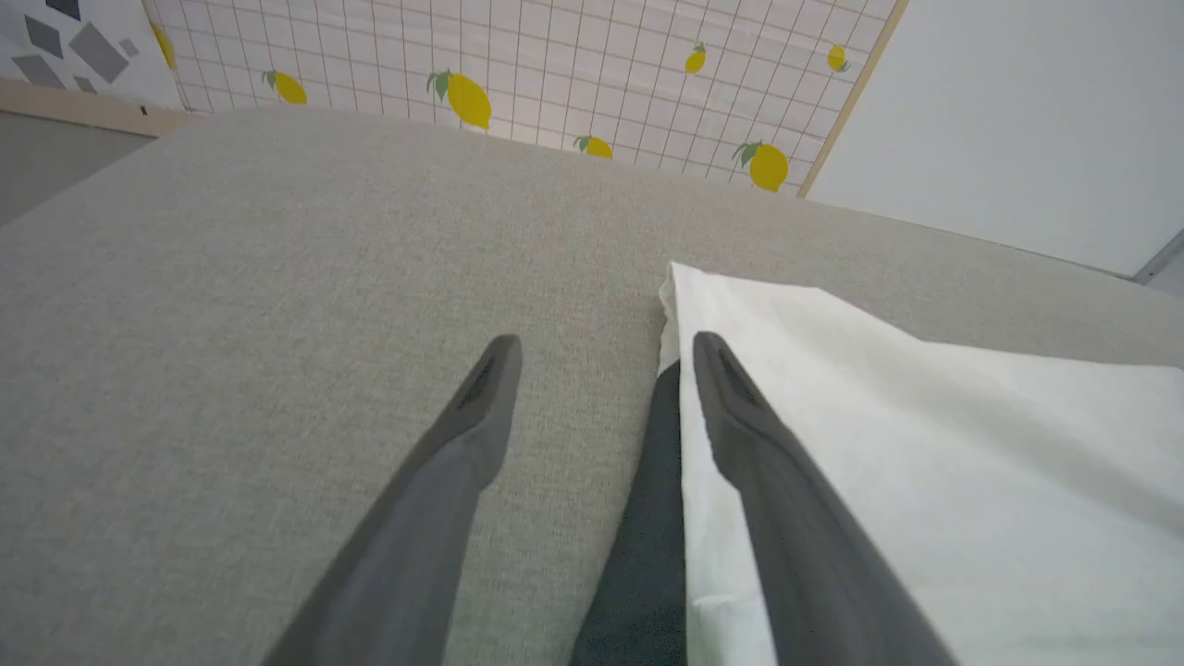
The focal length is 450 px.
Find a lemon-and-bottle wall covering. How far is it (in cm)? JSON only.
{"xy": [688, 86], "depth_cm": 81.7}
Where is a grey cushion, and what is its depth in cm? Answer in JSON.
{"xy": [265, 285], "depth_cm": 22.1}
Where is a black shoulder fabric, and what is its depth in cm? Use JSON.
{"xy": [635, 622], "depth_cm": 13.9}
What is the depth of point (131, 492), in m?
0.14
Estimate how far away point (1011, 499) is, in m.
0.18
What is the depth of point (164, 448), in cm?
15.6
